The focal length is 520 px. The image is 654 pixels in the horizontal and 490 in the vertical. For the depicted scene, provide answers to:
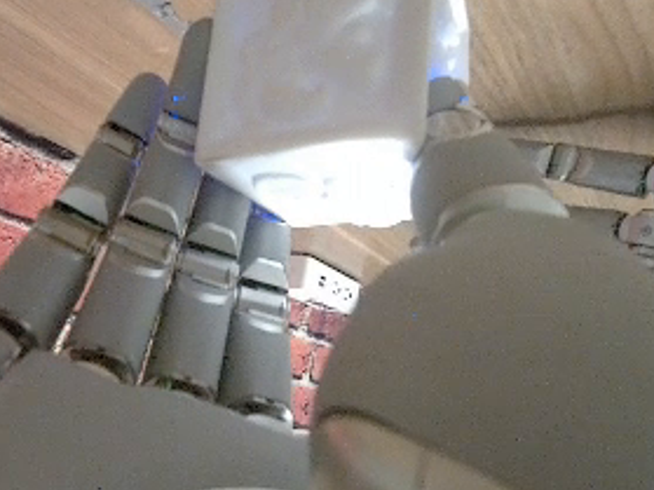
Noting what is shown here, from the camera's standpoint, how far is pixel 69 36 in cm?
28.8

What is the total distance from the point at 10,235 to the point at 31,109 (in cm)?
11.5

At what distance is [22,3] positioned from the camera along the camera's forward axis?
263 millimetres

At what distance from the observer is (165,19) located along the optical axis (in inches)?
10.34

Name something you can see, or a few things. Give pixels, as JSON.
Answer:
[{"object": "box", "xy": [334, 48]}]

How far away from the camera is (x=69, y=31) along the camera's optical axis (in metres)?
0.283

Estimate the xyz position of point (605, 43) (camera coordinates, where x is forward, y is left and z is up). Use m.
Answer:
(0.243, -0.110, 0.076)

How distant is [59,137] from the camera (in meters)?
0.446

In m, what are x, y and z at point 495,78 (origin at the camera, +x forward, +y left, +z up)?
(0.274, -0.077, 0.073)

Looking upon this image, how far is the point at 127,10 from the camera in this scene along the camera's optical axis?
0.848 ft

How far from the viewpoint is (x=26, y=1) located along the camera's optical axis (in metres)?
0.261

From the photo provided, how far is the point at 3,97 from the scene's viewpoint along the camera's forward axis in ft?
1.255
